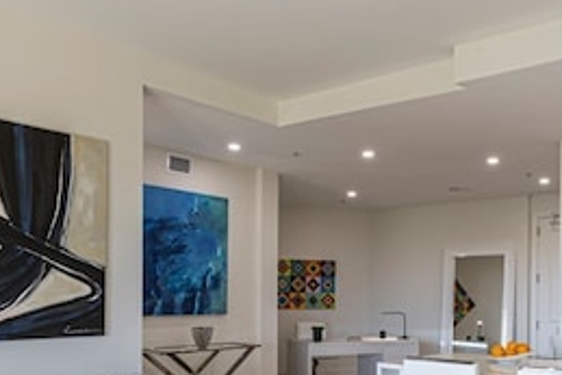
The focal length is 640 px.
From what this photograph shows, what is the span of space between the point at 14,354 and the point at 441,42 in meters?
3.13

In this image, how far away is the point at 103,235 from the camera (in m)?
4.08

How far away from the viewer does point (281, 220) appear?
9.06 meters

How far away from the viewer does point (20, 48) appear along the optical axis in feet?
13.0

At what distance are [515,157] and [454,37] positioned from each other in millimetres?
2430

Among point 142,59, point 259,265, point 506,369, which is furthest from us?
point 259,265

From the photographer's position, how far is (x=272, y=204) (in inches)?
282

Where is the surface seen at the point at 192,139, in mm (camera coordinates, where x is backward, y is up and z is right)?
(-5931, 384, -765)

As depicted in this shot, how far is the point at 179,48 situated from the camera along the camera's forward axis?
4448mm

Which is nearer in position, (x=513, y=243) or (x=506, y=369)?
(x=506, y=369)

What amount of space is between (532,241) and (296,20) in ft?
17.9

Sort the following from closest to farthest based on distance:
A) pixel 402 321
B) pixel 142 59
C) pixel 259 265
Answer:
pixel 142 59 → pixel 259 265 → pixel 402 321

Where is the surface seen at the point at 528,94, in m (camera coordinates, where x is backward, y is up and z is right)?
(-4.24, 0.60, 1.65)

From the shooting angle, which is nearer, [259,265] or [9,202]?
[9,202]

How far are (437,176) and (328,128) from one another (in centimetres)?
225

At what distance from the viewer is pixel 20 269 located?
12.0 ft

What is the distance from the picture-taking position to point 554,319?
763 cm

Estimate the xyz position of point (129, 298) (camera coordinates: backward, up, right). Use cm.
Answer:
(-419, -74, -97)

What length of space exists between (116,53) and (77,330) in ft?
5.84

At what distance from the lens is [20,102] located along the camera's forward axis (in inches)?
154

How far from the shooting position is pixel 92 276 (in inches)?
157

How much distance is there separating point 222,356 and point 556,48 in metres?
4.41

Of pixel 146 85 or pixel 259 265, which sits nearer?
pixel 146 85
